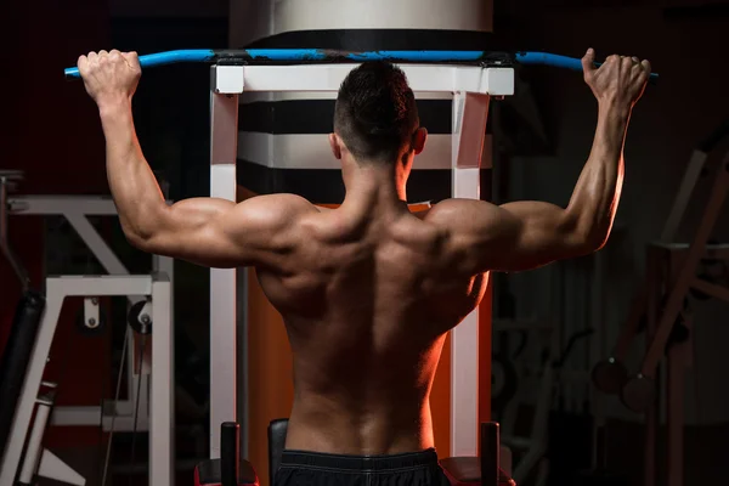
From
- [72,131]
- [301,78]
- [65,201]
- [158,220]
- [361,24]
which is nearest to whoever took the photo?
[158,220]

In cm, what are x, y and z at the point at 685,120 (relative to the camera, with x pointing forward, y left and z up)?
(513, -151, 58)

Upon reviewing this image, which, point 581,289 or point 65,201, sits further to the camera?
point 581,289

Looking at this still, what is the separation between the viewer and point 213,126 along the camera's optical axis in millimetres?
2557

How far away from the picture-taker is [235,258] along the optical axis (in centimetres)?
214

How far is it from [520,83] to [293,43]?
6.25ft

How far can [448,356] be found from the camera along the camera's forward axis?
10.9ft

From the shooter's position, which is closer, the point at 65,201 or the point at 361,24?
the point at 361,24

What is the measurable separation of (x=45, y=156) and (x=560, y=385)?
2634 millimetres

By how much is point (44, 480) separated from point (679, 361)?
283 centimetres

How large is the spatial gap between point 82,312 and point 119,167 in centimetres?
211

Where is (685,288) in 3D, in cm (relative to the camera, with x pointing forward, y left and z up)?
(424, -125, -18)

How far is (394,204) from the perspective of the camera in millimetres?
2160

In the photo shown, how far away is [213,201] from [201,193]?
281 centimetres

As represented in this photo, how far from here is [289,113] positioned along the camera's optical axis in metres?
3.30

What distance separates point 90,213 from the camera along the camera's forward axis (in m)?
4.08

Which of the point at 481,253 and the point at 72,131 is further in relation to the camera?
the point at 72,131

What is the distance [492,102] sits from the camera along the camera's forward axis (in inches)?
168

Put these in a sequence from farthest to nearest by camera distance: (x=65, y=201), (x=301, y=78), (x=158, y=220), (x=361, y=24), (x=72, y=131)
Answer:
(x=72, y=131), (x=65, y=201), (x=361, y=24), (x=301, y=78), (x=158, y=220)

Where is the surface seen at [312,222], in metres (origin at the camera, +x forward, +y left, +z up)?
(2.12, 0.10, 0.04)

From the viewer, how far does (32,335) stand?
372 centimetres

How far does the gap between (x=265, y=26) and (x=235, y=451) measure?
158 centimetres

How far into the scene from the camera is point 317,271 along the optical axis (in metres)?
2.13
